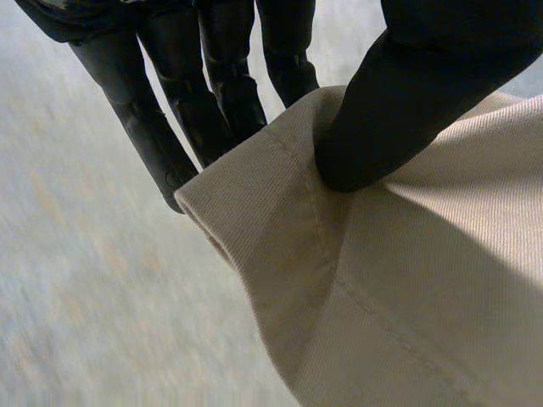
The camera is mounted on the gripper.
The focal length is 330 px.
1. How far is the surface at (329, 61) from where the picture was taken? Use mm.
Maybe 738 mm.
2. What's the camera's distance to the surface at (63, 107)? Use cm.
It's roughly 59.5 cm from the lens.
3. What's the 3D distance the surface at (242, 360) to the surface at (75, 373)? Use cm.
About 27.3 cm, straight-line.
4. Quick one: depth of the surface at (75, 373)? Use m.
It's about 0.536 m away.
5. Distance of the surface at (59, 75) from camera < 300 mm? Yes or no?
no
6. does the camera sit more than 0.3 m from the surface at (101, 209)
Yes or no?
yes
